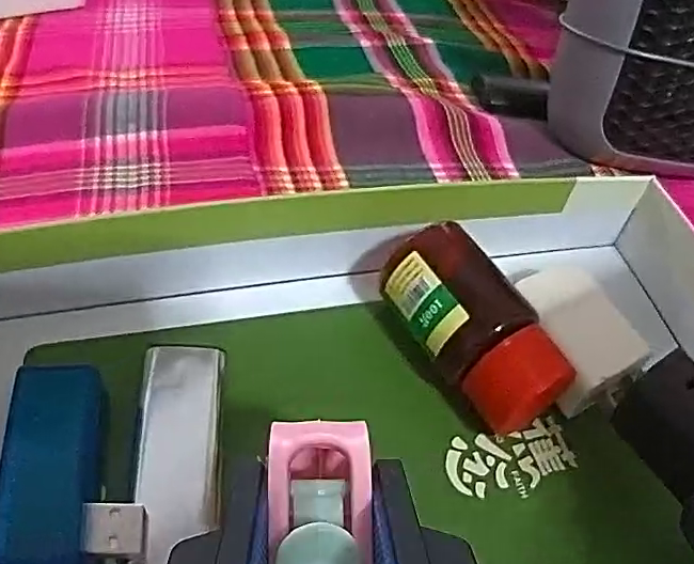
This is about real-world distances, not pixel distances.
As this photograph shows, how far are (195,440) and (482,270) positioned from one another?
0.09 meters

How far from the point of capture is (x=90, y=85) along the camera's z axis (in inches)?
10.19

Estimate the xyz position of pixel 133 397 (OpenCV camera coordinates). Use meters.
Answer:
(-0.056, 0.030, 0.165)

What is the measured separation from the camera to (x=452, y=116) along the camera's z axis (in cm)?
27.1

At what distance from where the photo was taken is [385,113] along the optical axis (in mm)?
265

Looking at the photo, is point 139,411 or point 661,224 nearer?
point 139,411

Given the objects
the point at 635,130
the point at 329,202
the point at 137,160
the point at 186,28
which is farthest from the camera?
the point at 186,28

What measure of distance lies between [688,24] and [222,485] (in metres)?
0.23

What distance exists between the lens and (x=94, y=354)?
17.2 centimetres

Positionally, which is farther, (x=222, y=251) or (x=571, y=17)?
(x=571, y=17)

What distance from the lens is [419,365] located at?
0.615ft

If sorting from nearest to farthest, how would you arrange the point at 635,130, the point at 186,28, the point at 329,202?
the point at 329,202 → the point at 635,130 → the point at 186,28

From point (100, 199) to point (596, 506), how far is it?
0.610 ft

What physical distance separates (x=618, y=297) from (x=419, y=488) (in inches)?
4.33

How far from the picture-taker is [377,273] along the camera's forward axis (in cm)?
20.7

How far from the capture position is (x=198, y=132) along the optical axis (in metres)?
0.24

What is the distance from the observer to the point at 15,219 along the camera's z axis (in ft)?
0.66

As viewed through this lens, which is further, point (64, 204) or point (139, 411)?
point (64, 204)

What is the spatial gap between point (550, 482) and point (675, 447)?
41mm

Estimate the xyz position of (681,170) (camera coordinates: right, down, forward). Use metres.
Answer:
(0.157, -0.053, 0.278)

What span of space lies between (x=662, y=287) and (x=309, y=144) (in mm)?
143

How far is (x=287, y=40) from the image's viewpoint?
0.31 metres

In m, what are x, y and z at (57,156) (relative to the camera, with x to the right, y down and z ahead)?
(-0.107, -0.047, 0.224)
